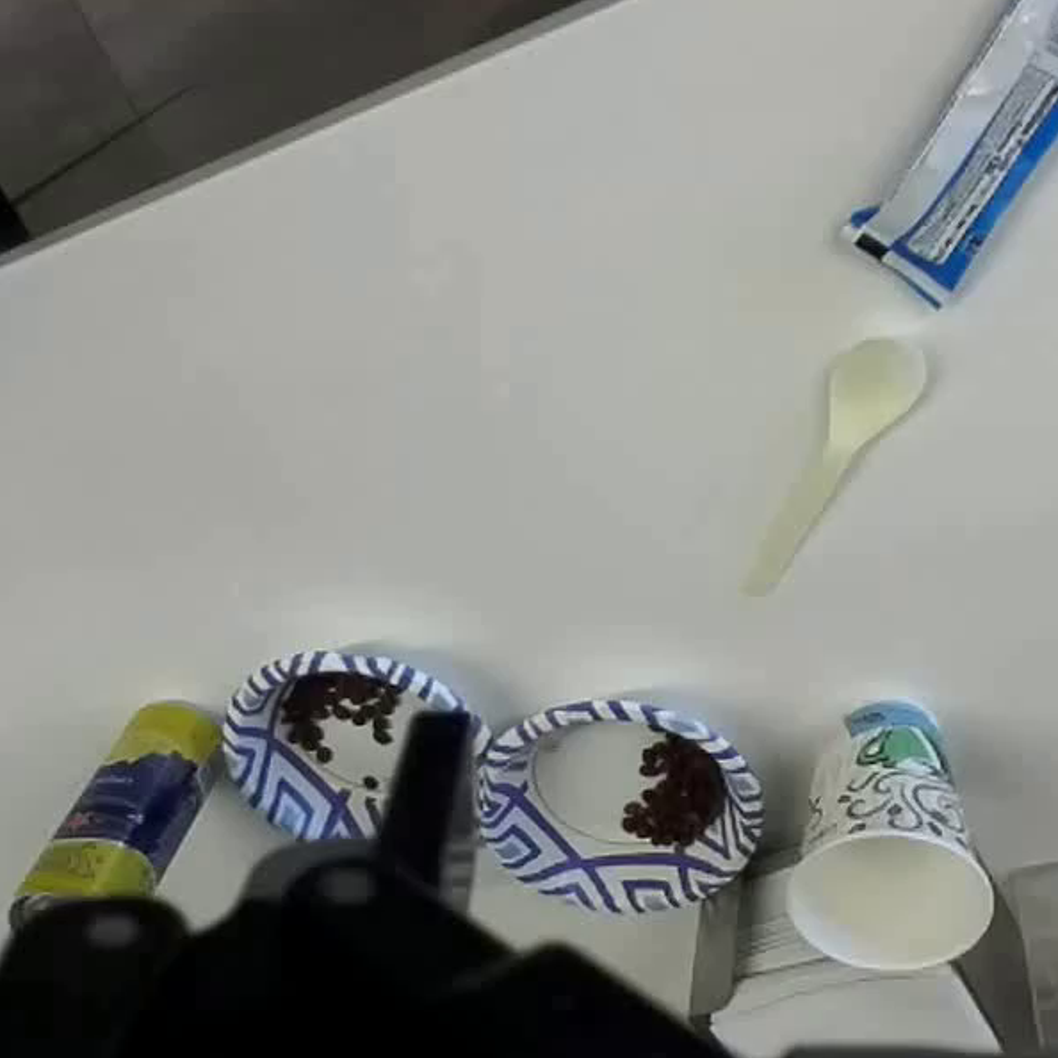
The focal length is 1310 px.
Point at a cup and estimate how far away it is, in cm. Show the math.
Location: (887, 886)
Edges: (835, 738), (913, 968)
Span in pixels = √((913 − 835)² + (968 − 738)²) = 243 px
Real span ≈ 10.9 cm
Distance from the camera = focal length × real span / span in pixels = 1310 × 10.9 / 243 = 58.8 cm
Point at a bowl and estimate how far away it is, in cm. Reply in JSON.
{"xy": [561, 782], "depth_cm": 71.2}
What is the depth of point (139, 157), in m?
1.53
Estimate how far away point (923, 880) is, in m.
0.59
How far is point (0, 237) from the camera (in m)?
1.50
